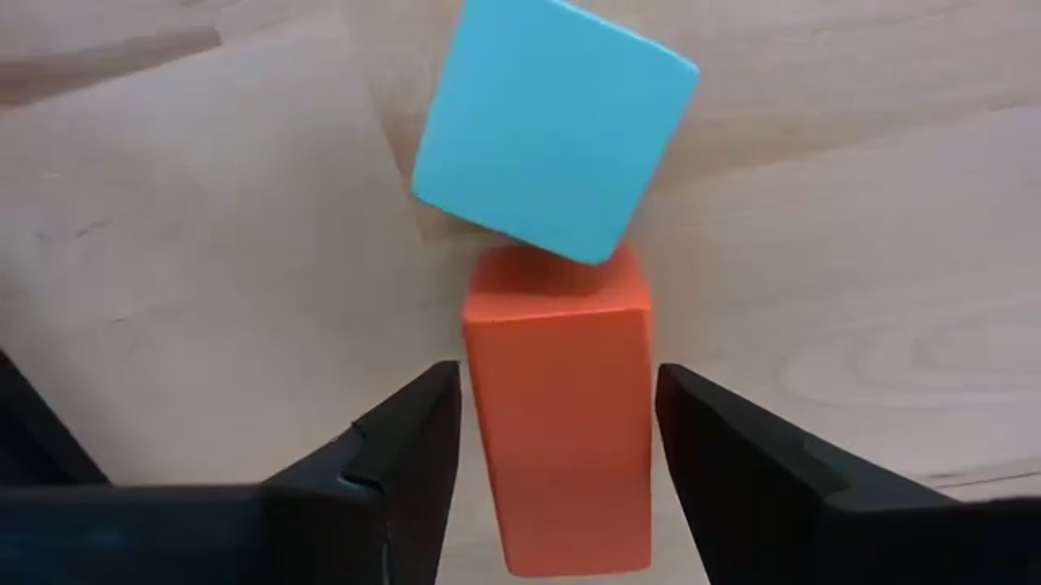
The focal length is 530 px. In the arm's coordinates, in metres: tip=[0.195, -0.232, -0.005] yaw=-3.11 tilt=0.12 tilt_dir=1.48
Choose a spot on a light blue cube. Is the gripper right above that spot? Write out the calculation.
Light blue cube: pixel (565, 95)
Going straight down, the gripper lands at: (572, 388)
Error right in the image ~ -0.004 m
Error up in the image ~ 0.059 m
Image right, in the arm's axes = (cos(yaw), sin(yaw)) = (cos(-3.11), sin(-3.11)) = (-1.000, -0.032)
Image up, in the arm's axes = (-sin(yaw), cos(yaw)) = (0.032, -1.000)
Move = error right * image right + error up * image up = -0.004 * (-1.000, -0.032) + 0.059 * (0.032, -1.000) = (0.006, -0.059) m
Goal = tip + move = (0.195, -0.232) + (0.006, -0.059) = (0.201, -0.291) m
Length of the move = sqrt(0.006**2 + (-0.059)**2) = 0.059 m
Lined up (within 0.02 m)? 0.059 >= 0.02, so no
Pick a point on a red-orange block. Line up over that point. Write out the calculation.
Red-orange block: pixel (558, 311)
Going straight down, the gripper lands at: (572, 388)
Error right in the image ~ -0.004 m
Error up in the image ~ 0.029 m
Image right, in the arm's axes = (cos(yaw), sin(yaw)) = (cos(-3.11), sin(-3.11)) = (-1.000, -0.032)
Image up, in the arm's axes = (-sin(yaw), cos(yaw)) = (0.032, -1.000)
Move = error right * image right + error up * image up = -0.004 * (-1.000, -0.032) + 0.029 * (0.032, -1.000) = (0.005, -0.029) m
Goal = tip + move = (0.195, -0.232) + (0.005, -0.029) = (0.200, -0.261) m
Length of the move = sqrt(0.005**2 + (-0.029)**2) = 0.029 m
Lined up before moving (within 0.02 m)? 0.029 >= 0.02, so no
